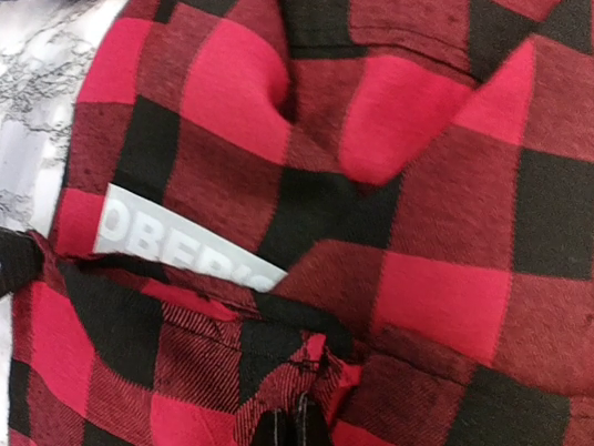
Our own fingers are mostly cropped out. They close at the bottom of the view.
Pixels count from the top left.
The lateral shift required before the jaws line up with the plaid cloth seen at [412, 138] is 0.04 m to the right.
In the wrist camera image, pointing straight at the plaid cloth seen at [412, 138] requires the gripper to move up.
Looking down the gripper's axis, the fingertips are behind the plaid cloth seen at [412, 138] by 0.05 m.
